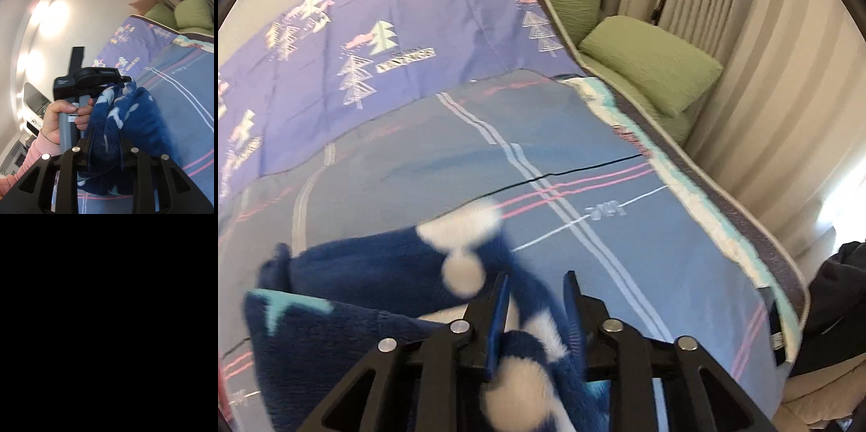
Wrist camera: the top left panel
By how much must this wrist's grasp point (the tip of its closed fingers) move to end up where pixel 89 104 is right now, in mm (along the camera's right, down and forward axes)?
(-31, -37, 58)

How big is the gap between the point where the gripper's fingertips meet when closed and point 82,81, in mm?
87

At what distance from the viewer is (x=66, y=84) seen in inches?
5.85

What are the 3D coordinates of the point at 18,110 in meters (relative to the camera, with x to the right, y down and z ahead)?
(-3.096, 0.134, 2.502)

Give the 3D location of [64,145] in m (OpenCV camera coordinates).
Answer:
(-0.069, 0.064, 0.148)

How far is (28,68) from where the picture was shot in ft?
5.626

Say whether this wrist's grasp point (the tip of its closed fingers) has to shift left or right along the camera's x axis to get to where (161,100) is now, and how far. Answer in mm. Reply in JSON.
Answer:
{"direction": "right", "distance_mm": 141}

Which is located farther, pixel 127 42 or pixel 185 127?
pixel 127 42

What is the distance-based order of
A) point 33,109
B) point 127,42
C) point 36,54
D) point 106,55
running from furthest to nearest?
point 33,109 → point 36,54 → point 106,55 → point 127,42

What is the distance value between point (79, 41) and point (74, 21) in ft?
1.295

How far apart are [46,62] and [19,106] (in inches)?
85.50

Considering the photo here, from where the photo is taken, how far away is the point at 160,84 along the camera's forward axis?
27.9 centimetres

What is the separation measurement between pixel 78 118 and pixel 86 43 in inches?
59.60

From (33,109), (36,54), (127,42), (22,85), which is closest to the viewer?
(127,42)

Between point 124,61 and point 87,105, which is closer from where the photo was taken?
point 87,105

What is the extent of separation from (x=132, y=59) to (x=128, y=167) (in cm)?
97.0

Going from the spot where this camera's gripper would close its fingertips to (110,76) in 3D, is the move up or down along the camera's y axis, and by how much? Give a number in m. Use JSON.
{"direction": "up", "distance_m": 0.090}

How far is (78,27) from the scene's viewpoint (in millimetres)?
1150

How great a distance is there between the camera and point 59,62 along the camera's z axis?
61.16 inches

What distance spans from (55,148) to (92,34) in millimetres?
1538

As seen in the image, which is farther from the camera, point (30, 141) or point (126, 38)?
point (30, 141)

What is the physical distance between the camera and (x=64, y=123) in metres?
0.159

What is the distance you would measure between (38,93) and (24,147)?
2.793 metres

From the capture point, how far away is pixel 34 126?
3258mm

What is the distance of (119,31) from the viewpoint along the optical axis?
1043 mm

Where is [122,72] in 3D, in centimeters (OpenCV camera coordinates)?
(14.7, -32.9, 92.5)

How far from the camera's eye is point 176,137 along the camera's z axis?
0.440ft
